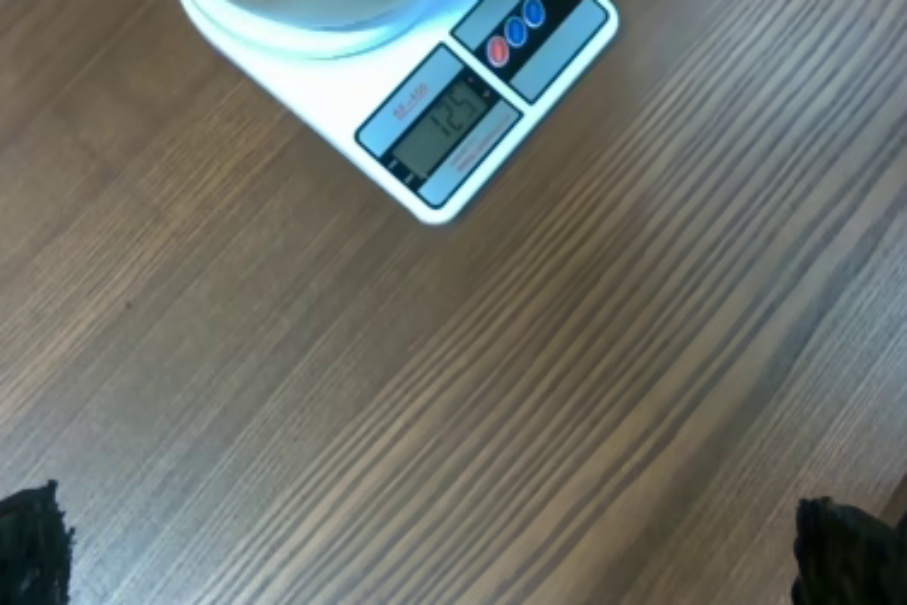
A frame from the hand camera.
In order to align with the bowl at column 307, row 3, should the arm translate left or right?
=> left
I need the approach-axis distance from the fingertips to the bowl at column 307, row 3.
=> 25.9 cm
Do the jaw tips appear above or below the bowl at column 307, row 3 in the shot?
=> below
